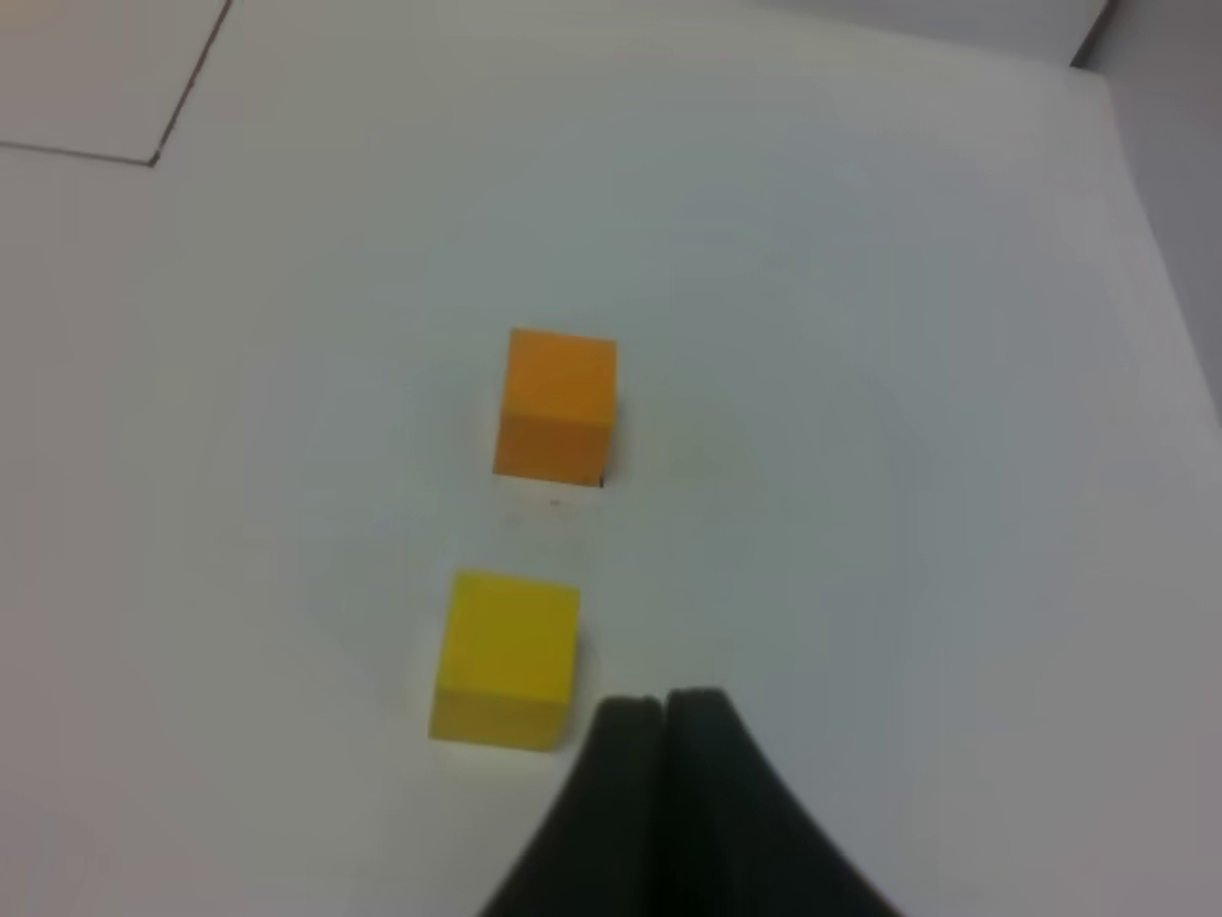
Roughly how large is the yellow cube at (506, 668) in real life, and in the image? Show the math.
Real size: about 5.3 cm
Edges: (496, 743), (519, 580)
Apparent size = sqrt((519 - 496)^2 + (743 - 580)^2) = 165 px
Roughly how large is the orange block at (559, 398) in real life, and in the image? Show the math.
Real size: about 5.6 cm
Edges: (549, 480), (568, 335)
Apparent size = sqrt((568 - 549)^2 + (480 - 335)^2) = 146 px
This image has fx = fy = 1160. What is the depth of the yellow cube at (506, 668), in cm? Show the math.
Distance = focal length * real size / apparent size = 1160 * 5.3 / 165 = 37.3 cm
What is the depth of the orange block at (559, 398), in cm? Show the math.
Distance = focal length * real size / apparent size = 1160 * 5.6 / 146 = 44.5 cm
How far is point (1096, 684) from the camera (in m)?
0.440
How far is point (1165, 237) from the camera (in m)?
0.618
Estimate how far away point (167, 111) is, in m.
0.531
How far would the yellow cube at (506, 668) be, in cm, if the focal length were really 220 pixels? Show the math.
Distance = focal length * real size / apparent size = 220 * 5.3 / 165 = 7.1 cm
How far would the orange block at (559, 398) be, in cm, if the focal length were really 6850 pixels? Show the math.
Distance = focal length * real size / apparent size = 6850 * 5.6 / 146 = 262.7 cm
